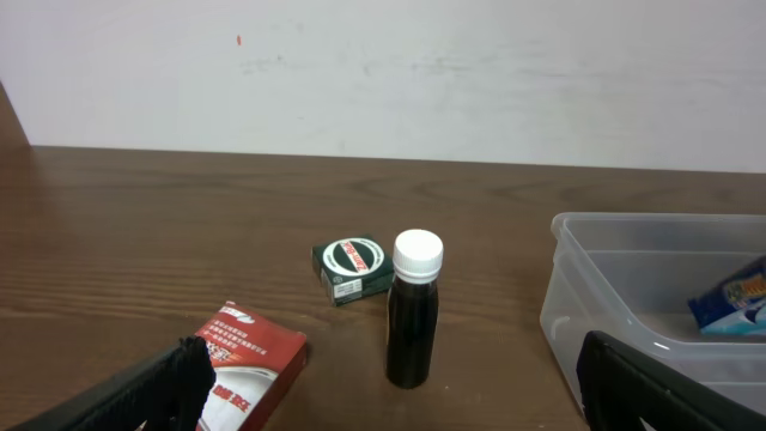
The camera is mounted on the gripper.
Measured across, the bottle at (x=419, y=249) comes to 3.1 cm.
